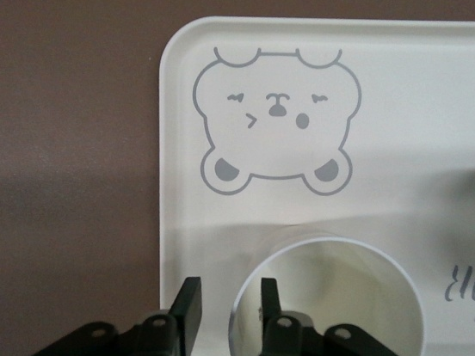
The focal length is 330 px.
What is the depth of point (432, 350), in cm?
21.4
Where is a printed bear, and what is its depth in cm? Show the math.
Location: (277, 110)
Edge pixels: (204, 121), (349, 122)
Apparent span = √((349 - 204)² + (122 - 121)²) = 145 px
Actual span ≈ 9.0 cm
Distance from the camera = focal length · actual span / apparent span = 330 · 9.0 / 145 = 20.5 cm
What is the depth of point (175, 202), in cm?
20.6
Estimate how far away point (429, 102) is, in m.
0.207
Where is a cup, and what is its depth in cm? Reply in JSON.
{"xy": [336, 279], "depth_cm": 20.7}
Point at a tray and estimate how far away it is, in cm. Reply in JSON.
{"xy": [371, 131], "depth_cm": 20.7}
